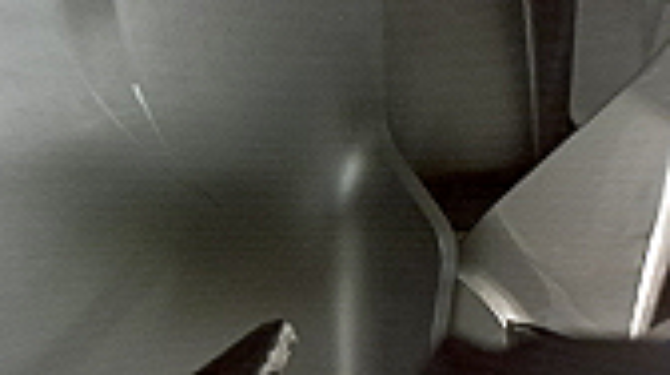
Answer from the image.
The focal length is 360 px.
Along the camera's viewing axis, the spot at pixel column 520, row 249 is 17cm out.
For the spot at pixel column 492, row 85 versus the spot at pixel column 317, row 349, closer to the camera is the spot at pixel column 317, row 349.
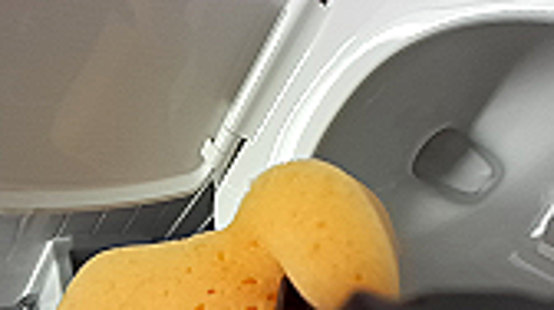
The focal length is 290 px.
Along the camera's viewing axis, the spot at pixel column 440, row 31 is 17cm out.
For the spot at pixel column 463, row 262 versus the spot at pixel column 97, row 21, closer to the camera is the spot at pixel column 97, row 21.
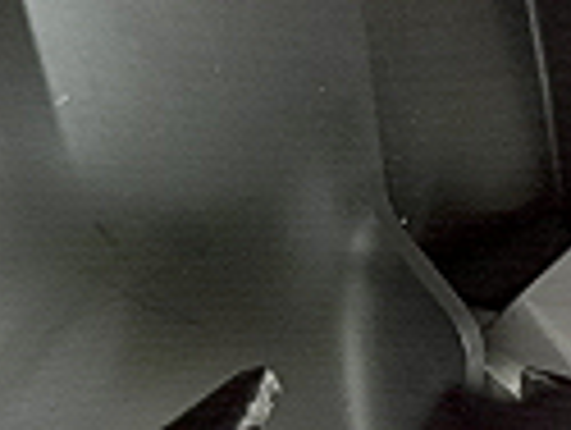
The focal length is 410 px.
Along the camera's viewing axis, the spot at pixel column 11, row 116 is 12cm out.
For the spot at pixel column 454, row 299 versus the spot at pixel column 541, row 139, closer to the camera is the spot at pixel column 454, row 299.
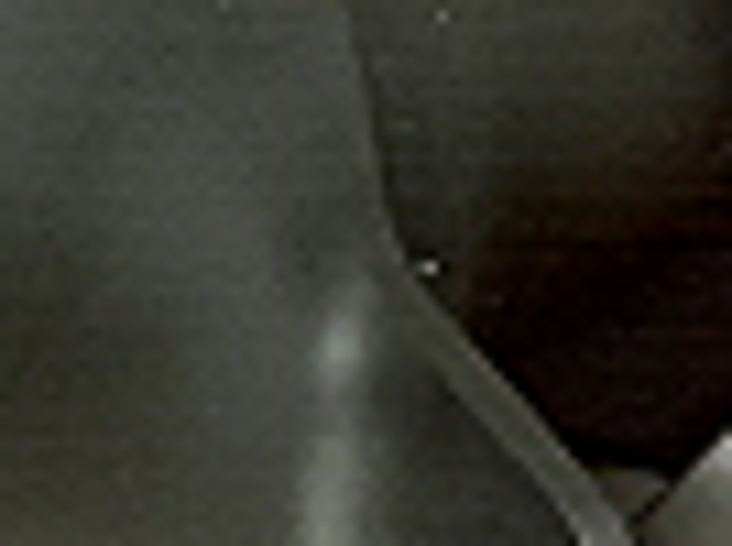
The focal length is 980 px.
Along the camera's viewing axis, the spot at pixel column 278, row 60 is 18cm out.
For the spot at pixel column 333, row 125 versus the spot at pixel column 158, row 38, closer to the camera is the spot at pixel column 158, row 38.
